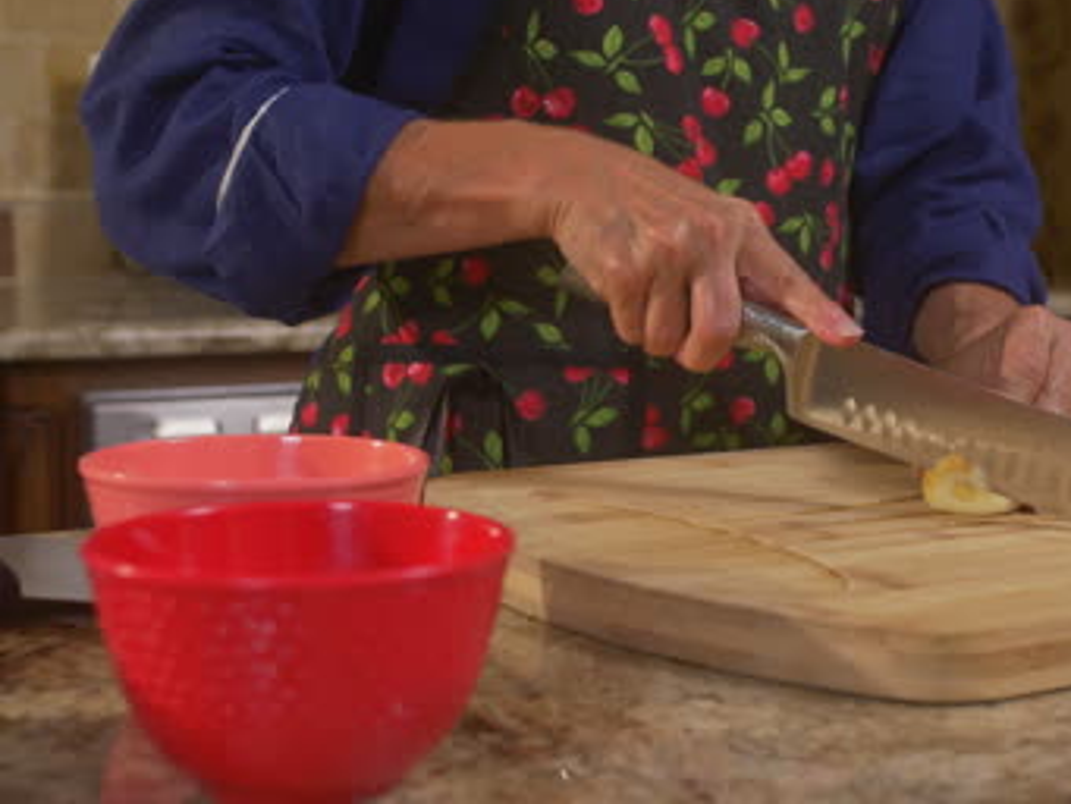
What's the z-distance of the spot at (538, 23) from the camera?
1.34 m

Quick one: depth of the chef knife at (953, 425)?
1.25 m

What distance separates the knife handle from the camera?
1.17 m

depth from camera for the spot at (133, 51)
1.26 m

